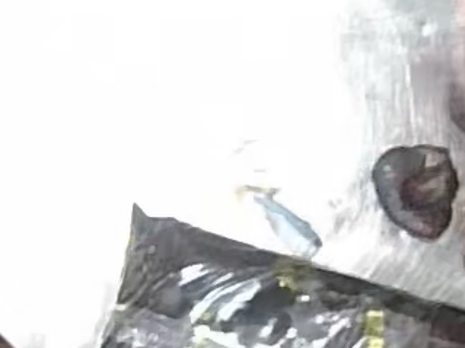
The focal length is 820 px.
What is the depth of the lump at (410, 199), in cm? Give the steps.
Edge pixels: (415, 145), (415, 239)
Actual size ≈ 6.9 cm
Size in the image = 239 - 145 = 94 px
Depth = focal length * actual size / size in the image = 820 * 6.9 / 94 = 60.2 cm
